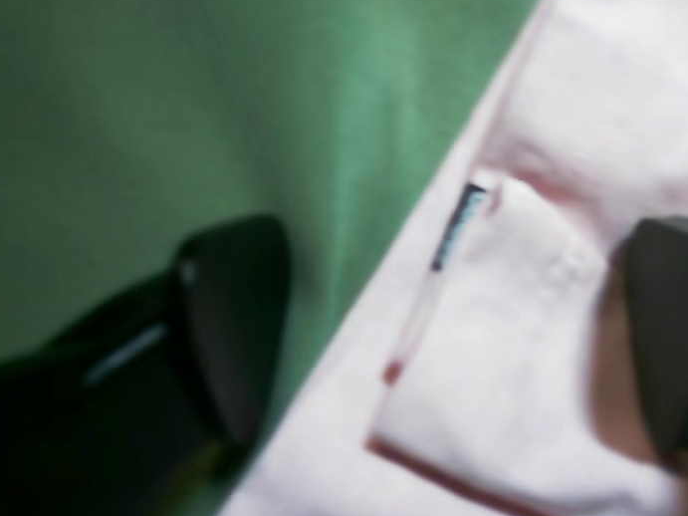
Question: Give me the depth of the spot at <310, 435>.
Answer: roughly 10.7 centimetres

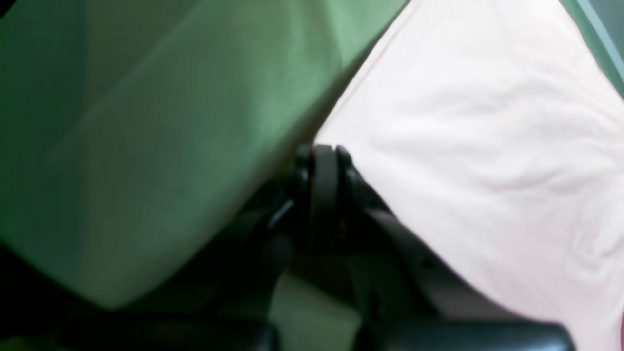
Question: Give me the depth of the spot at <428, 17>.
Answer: roughly 29.2 centimetres

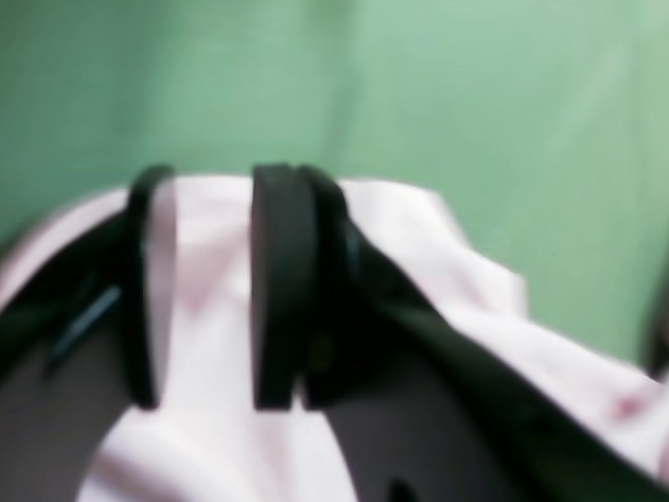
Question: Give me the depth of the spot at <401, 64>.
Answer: roughly 26.6 centimetres

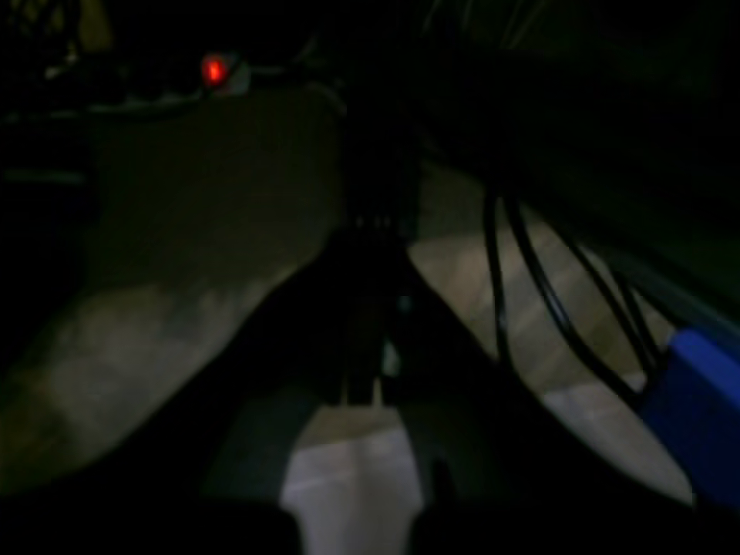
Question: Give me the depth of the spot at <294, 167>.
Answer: roughly 56.8 centimetres

